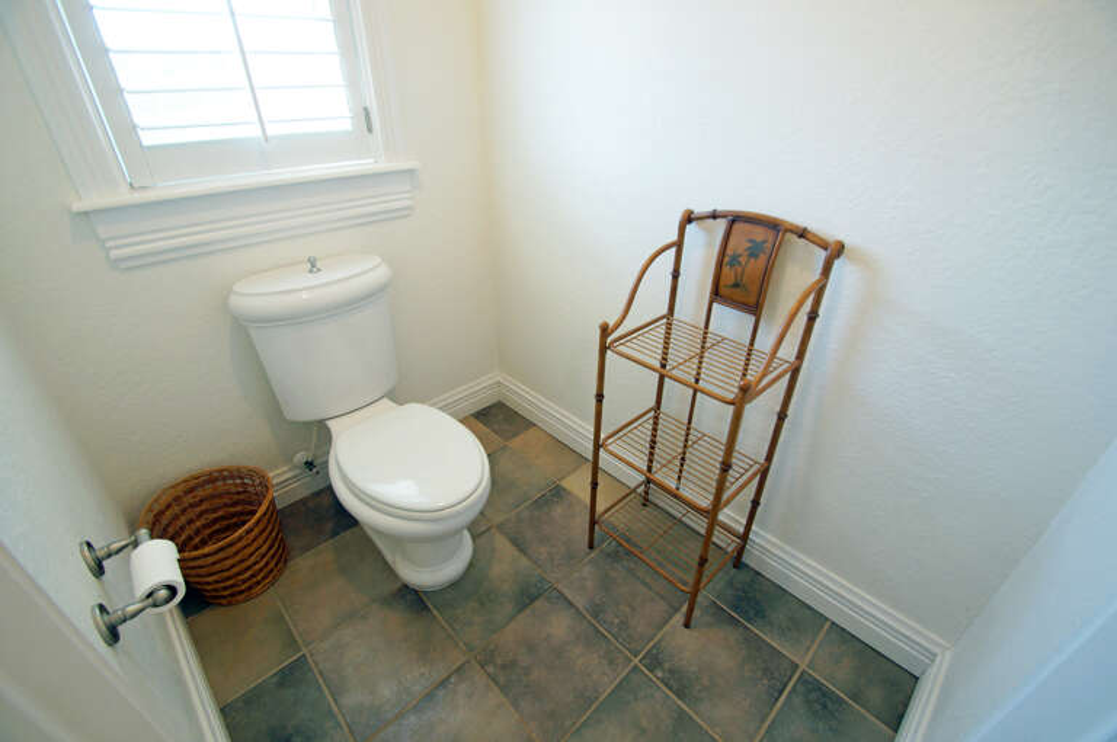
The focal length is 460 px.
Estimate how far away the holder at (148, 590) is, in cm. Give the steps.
Endpoints: (89, 540), (112, 647)
Actual span ≈ 18.3 cm
Apparent span = √((112 − 89)² + (647 − 540)²) = 109 px
Depth = focal length × actual span / apparent span = 460 × 18.3 / 109 = 77.2 cm
